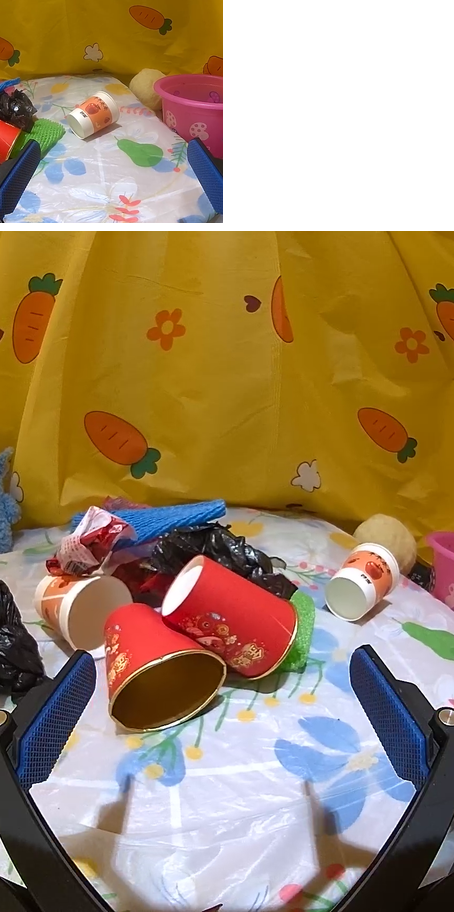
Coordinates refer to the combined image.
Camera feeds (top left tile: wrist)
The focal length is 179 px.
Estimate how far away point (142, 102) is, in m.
0.55
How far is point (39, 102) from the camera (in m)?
0.48
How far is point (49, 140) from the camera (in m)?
0.29
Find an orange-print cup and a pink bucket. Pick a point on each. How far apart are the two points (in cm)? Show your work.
Orange-print cup: pixel (94, 114), depth ≈ 31.1 cm
Pink bucket: pixel (206, 114), depth ≈ 26.5 cm
Gap across the image ≈ 18.8 cm
Depth gap = 31.1 - 26.5 = 4.6 cm
Distance = √(gap across the image² + depth gap²) = √(18.8² + 4.6²) = 19.4 cm
